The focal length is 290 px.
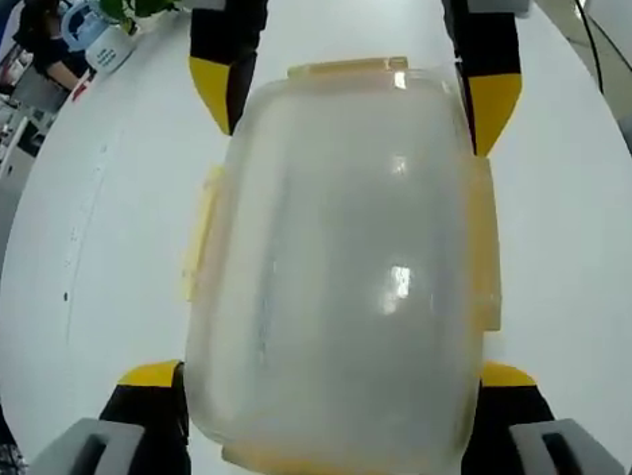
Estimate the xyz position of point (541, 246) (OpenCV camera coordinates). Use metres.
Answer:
(0.135, 0.006, 0.132)

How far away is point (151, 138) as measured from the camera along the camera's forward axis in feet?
0.88

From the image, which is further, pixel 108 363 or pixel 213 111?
pixel 108 363

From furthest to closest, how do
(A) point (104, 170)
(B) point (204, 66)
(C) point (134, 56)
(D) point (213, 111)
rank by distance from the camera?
(C) point (134, 56) → (A) point (104, 170) → (D) point (213, 111) → (B) point (204, 66)

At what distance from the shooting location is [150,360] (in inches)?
7.20

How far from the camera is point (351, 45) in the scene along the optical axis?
0.23m

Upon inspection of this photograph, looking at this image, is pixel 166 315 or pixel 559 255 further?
pixel 166 315

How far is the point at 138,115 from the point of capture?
0.996 feet

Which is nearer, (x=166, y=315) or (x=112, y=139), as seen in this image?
(x=166, y=315)

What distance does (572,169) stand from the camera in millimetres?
137

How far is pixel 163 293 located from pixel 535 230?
0.26 metres

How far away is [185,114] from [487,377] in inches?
12.94

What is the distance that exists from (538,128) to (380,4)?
23.5cm

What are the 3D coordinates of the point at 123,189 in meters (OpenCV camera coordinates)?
(-0.212, -0.050, 0.257)

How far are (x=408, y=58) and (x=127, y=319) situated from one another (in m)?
0.34

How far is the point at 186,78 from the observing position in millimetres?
293

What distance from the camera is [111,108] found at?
14.06 inches

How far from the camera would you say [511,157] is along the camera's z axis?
15.4cm

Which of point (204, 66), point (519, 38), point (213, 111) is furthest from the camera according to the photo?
point (519, 38)

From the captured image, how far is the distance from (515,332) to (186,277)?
0.22 meters

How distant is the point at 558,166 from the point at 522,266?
0.08 metres

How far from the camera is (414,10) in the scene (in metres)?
0.23

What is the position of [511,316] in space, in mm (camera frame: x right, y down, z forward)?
(108, 45, 127)
